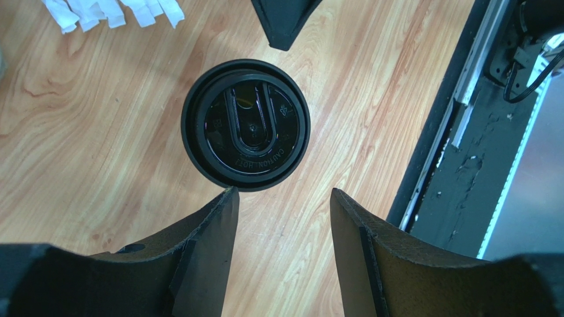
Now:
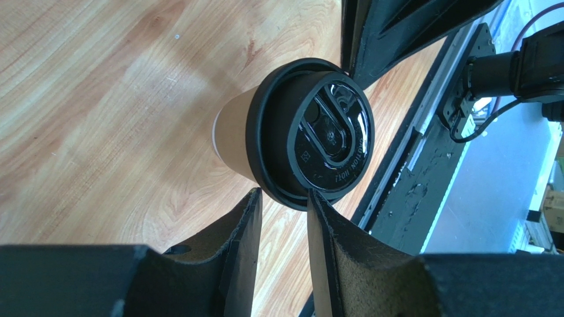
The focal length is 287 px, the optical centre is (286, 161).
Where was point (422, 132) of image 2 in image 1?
[465, 101]
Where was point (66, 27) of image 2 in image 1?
[124, 129]
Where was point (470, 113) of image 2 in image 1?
[540, 55]
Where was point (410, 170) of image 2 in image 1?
[457, 145]
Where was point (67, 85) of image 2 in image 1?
[134, 165]
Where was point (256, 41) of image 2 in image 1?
hidden
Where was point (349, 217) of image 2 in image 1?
[387, 208]
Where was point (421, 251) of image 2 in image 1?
[491, 224]
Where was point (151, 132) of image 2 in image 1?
[194, 180]
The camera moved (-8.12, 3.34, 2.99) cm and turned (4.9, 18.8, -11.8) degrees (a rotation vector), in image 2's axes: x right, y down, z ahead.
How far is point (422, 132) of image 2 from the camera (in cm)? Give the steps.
Same point in image 1: (465, 101)
Lens distortion: small
Without the rotation = (465, 101) rotated by (-4.9, -18.8, 11.8) degrees = (357, 156)
Disparity in x = 357 - 422 = -65 px
Pixels from centre = 357 - 286 = 71 px
Depth = (focal length * move right - pixels from centre * move ahead) / disparity = (287 * (-8.12) - 71 * 2.99) / (-65) = (-2330.44 - 212.29) / (-65) = -2542.73 / (-65) = 39.1 cm
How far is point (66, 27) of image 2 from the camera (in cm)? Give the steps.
Same point in image 1: (124, 129)
Lens distortion: small
Without the rotation = (124, 129) rotated by (-4.9, -18.8, 11.8) degrees = (-19, 95)
Disparity in x = -19 - 66 = -85 px
Pixels from centre = -19 - 286 = -305 px
Depth = (focal length * move right - pixels from centre * move ahead) / disparity = (287 * (-8.12) - (-305) * 2.99) / (-85) = (-2330.44 - (-911.95)) / (-85) = -1418.49 / (-85) = 16.7 cm
